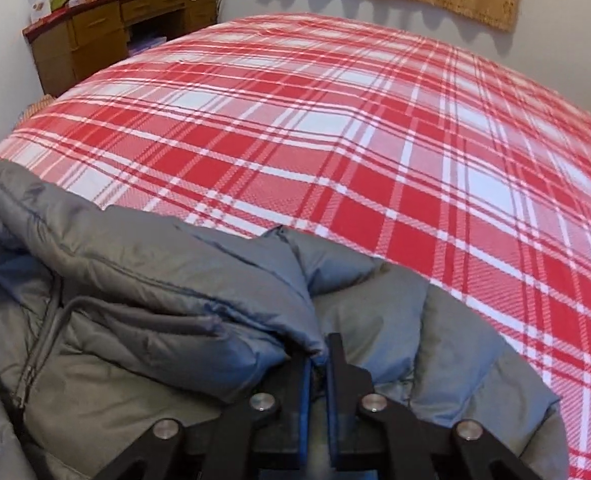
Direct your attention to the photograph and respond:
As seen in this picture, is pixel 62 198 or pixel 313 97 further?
pixel 313 97

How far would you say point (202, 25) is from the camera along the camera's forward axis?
5.283 feet

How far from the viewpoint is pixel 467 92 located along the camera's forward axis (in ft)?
1.287

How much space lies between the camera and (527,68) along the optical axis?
3.783 feet

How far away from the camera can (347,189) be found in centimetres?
21.0

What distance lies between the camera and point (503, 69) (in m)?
0.624

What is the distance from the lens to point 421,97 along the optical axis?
1.137 feet

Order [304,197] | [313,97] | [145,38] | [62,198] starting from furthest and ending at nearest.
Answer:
[145,38] → [313,97] → [304,197] → [62,198]

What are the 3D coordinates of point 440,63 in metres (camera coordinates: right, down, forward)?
(0.284, -0.365, 0.500)

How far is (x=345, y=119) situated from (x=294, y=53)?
0.262 meters

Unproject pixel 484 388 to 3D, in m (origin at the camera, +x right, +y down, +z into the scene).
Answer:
(0.071, 0.055, 0.090)

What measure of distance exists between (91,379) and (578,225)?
0.376 metres

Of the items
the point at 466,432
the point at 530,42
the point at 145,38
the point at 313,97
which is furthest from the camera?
the point at 145,38

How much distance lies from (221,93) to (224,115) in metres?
0.064

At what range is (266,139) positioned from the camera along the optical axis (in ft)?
0.830

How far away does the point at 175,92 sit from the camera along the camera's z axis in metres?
0.333

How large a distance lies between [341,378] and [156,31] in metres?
2.115

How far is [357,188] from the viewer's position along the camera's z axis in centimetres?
21.1

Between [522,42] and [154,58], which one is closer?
[154,58]

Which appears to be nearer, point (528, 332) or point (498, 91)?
point (528, 332)

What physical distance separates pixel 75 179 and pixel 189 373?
23.7 cm

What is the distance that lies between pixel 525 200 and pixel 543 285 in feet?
0.314

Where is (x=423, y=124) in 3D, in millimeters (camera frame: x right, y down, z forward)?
(132, -125, 290)
